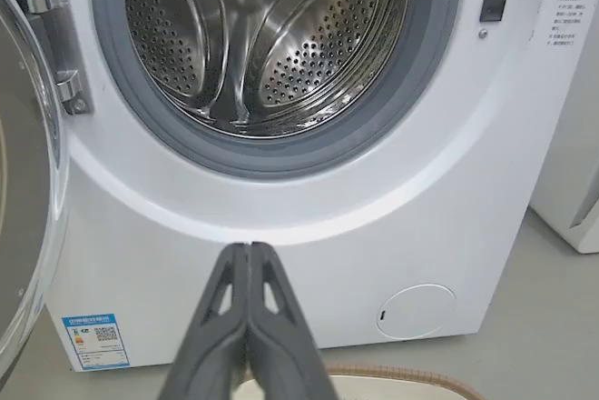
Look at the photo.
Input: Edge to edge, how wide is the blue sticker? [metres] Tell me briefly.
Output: Somewhere near 0.072 m.
